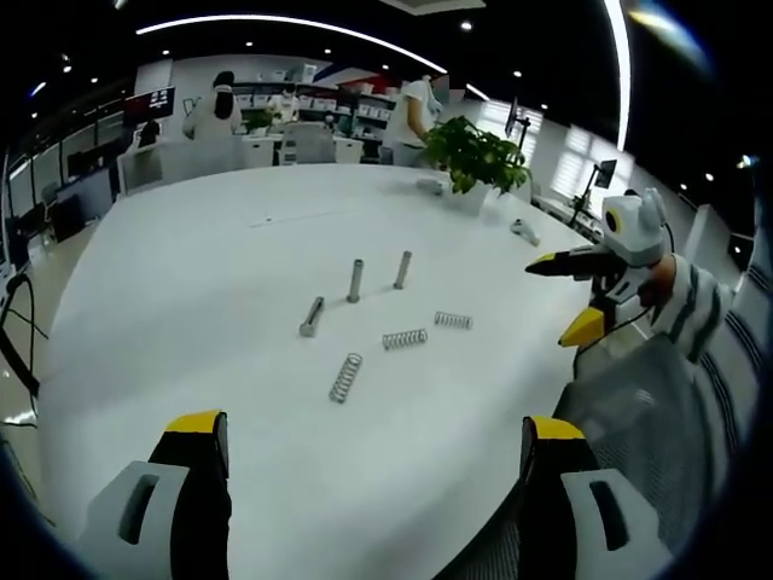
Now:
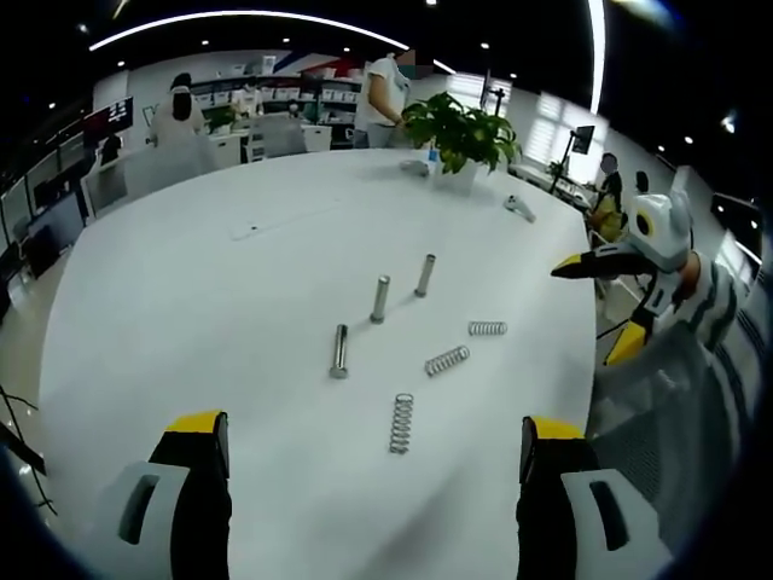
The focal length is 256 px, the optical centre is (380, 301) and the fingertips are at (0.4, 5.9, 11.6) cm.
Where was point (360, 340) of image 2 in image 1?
[333, 313]
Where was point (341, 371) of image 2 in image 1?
[310, 329]
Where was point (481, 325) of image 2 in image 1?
[447, 316]
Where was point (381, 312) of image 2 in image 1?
[356, 292]
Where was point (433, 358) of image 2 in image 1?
[391, 334]
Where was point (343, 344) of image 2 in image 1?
[317, 313]
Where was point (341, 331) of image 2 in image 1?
[318, 302]
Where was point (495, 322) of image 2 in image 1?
[463, 315]
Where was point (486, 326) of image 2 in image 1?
[452, 318]
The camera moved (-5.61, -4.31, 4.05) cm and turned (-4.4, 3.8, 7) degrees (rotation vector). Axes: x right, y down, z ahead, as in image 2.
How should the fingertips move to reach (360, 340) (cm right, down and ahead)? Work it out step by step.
Match in image 1: (333, 313)
Lens distortion: small
Corrected for the turn = (333, 313) rotated by (4.4, -3.8, -7) degrees = (316, 300)
Disparity in x = 316 - 360 = -44 px
Pixels from centre = 316 - 380 = -64 px
Depth = (focal length * move right - pixels from centre * move ahead) / disparity = (256 * (-5.61) - (-64) * 4.05) / (-44) = (-1436.16 - (-259.2)) / (-44) = -1176.96 / (-44) = 26.7 cm
Right of the camera = (x - centre x) * depth / focal length = (360 - 380) * 26.7 / 256 = -2.1 cm
Down from the camera = (y - centre y) * depth / focal length = (340 - 301) * 26.7 / 256 = 4.1 cm
Offset = (right, down, depth) - fingertips = (-2.1, 4.1, 26.7) - (0.4, 5.9, 11.6) = (-2.5, -1.8, 15.1) cm
If I closed now, would that point be between the fingertips? no
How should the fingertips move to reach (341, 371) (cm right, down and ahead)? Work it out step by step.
Match in image 1: (310, 329)
Lens distortion: small
Corrected for the turn = (310, 329) rotated by (4.4, -3.8, -7) degrees = (295, 319)
Disparity in y = 319 - 371 = -52 px
Pixels from centre = 319 - 301 = 18 px
Depth = (focal length * move down - pixels from centre * move ahead) / disparity = (256 * (-4.31) - 18 * 4.05) / (-52) = (-1103.36 - 72.9) / (-52) = -1176.26 / (-52) = 22.6 cm
Right of the camera ≈ -3.6 cm
Down from the camera ≈ 6.4 cm
Offset = (right, down, depth) - fingertips = (-3.6, 6.4, 22.6) - (0.4, 5.9, 11.6) = (-4.0, 0.5, 11.0) cm
If I closed now, would that point be between the fingertips? no
